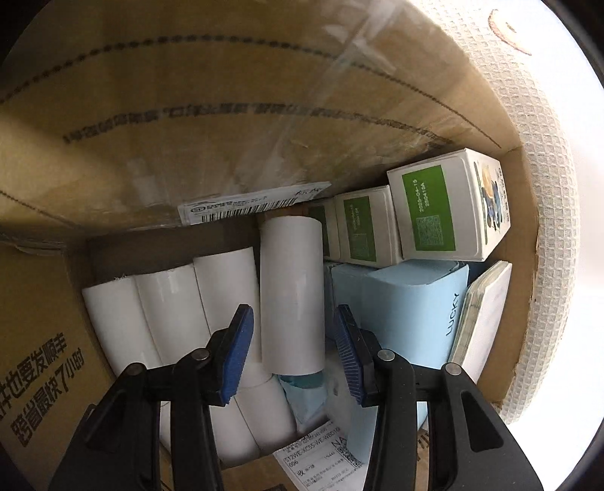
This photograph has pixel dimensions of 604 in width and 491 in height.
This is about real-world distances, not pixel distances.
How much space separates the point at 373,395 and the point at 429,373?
0.086 feet

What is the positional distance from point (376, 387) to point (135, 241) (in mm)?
177

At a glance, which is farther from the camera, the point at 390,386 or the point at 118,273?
the point at 118,273

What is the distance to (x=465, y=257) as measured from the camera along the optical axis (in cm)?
8.9

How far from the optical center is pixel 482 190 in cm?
8.2

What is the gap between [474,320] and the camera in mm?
102

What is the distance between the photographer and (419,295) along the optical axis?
0.293 ft

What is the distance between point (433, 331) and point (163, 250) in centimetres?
18.2

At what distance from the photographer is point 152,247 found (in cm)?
15.0

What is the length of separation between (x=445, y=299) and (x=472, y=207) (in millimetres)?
46

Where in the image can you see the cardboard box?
[227, 113]

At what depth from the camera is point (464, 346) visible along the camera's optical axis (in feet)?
0.353

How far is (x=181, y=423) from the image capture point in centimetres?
4.5

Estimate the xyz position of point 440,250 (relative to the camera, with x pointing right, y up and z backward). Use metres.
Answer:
(0.070, 0.000, -0.100)

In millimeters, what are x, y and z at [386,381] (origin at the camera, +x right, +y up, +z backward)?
(29, -44, -65)

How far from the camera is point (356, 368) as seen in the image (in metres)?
0.075

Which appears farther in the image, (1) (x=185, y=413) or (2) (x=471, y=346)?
(2) (x=471, y=346)

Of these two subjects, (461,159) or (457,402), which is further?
(461,159)
